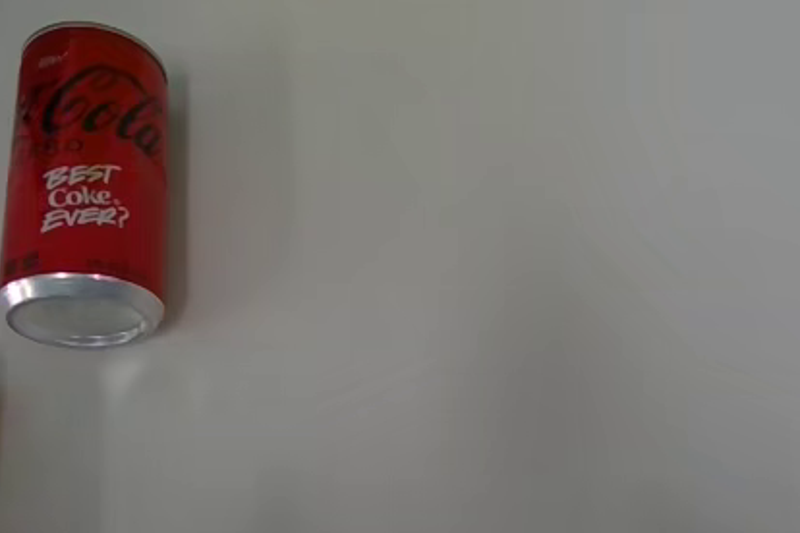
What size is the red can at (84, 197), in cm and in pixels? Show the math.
Real span ≈ 11.2 cm
Endpoints: (79, 346), (91, 26)
Span in pixels = √((91 - 79)² + (346 - 26)²) = 320 px
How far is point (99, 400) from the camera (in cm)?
26.9
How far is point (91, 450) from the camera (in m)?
0.263
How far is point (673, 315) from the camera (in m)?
0.237
